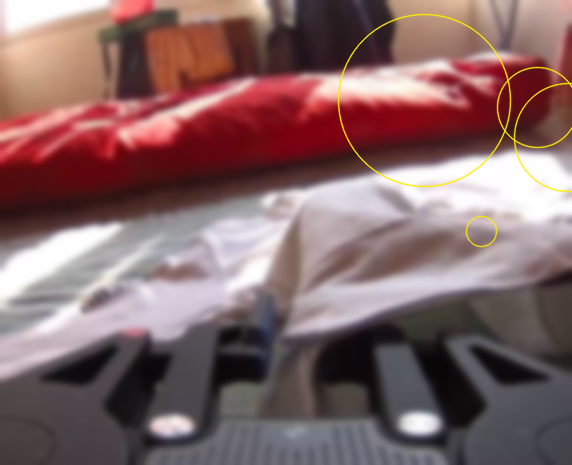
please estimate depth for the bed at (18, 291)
43.1 cm
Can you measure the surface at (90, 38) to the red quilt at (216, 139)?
198.6 cm
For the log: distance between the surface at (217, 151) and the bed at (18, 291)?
40.9 cm
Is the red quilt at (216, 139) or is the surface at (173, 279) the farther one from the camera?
The red quilt at (216, 139)
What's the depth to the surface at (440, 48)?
251.4 cm
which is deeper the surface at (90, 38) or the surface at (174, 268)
The surface at (90, 38)
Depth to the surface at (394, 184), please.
57.1 cm
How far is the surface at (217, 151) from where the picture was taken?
71.4 cm
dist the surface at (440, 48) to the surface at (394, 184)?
243.6 cm
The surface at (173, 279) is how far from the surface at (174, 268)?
1.4 cm
